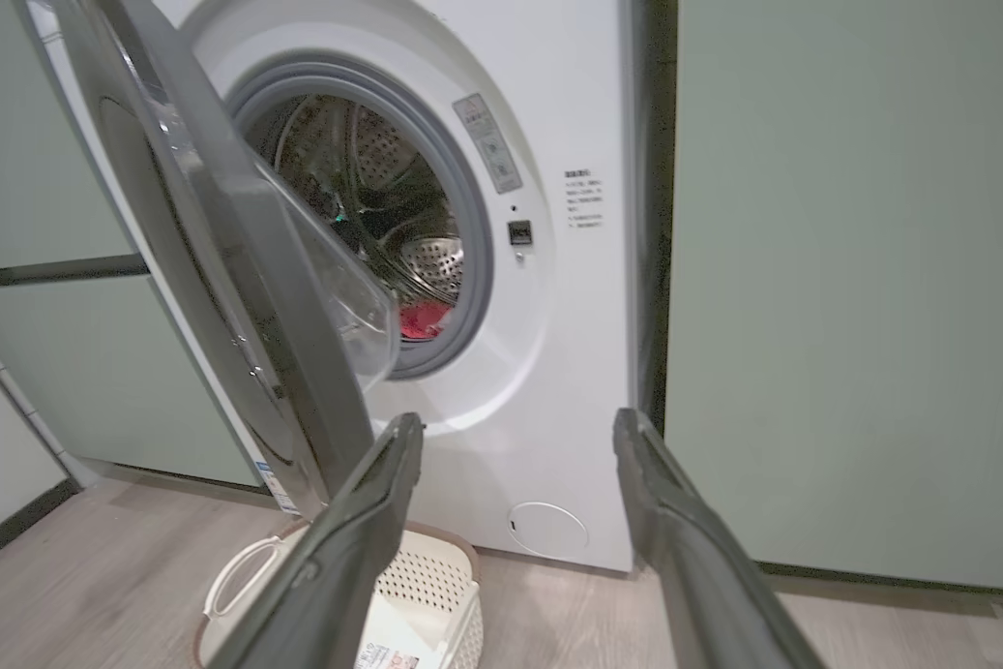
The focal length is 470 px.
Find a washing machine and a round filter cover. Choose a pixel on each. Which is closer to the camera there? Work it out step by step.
Washing machine: pixel (564, 368), depth ≈ 48.7 cm
Round filter cover: pixel (549, 530), depth ≈ 63.1 cm
Comparison: 48.7 < 63.1
Answer: washing machine
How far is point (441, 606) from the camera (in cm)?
62.3
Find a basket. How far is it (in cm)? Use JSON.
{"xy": [466, 611], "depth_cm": 46.2}
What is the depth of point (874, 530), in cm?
49.2
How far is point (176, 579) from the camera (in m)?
0.779
